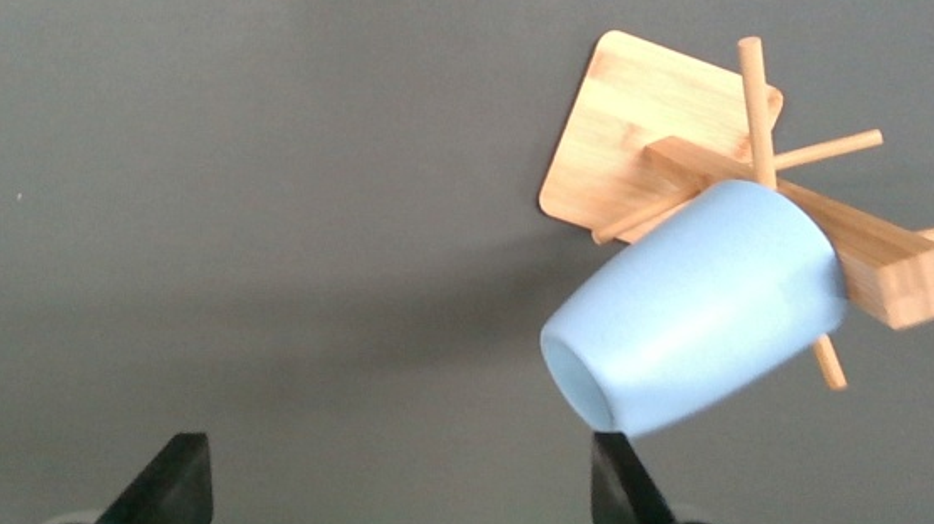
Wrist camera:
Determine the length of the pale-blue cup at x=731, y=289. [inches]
4.8 inches

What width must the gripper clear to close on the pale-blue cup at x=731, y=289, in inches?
2.8 inches

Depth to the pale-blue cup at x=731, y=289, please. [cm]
25.3 centimetres

